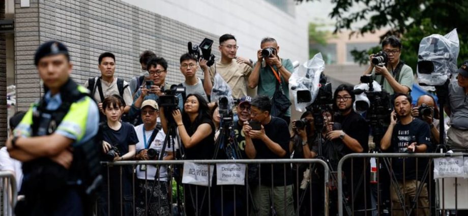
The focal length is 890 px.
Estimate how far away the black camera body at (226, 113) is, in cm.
1057.0
